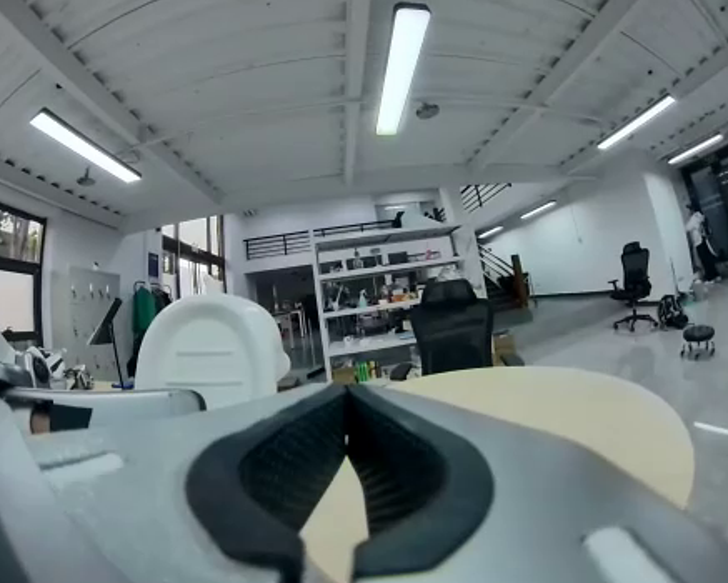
The soap dish at column 209, row 350 lies at a distance from the point at column 210, row 169 of about 3.23 meters.
Between the point at column 249, row 229 and the soap dish at column 209, row 350, the object deeper in the scene is the point at column 249, row 229.
The point at column 317, row 207 has a depth from the camera of 4.63 meters.
